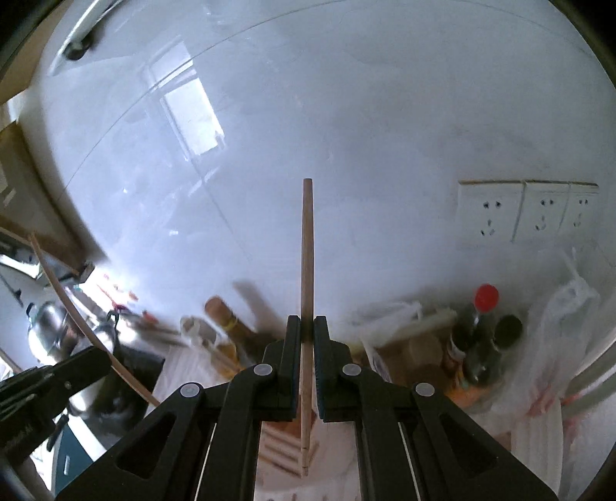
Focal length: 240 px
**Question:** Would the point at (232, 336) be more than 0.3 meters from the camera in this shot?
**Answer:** Yep.

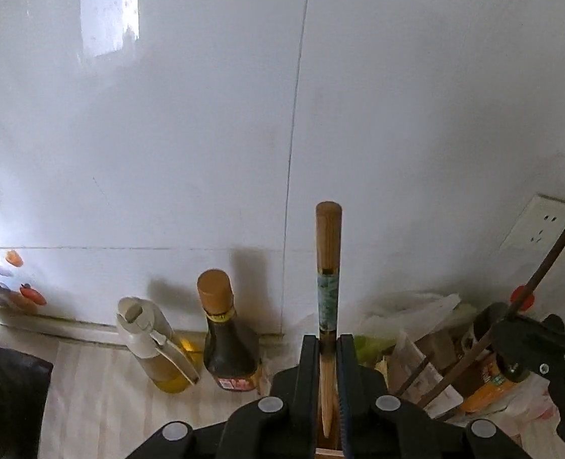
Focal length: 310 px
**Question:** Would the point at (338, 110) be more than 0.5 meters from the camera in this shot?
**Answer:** Nope.

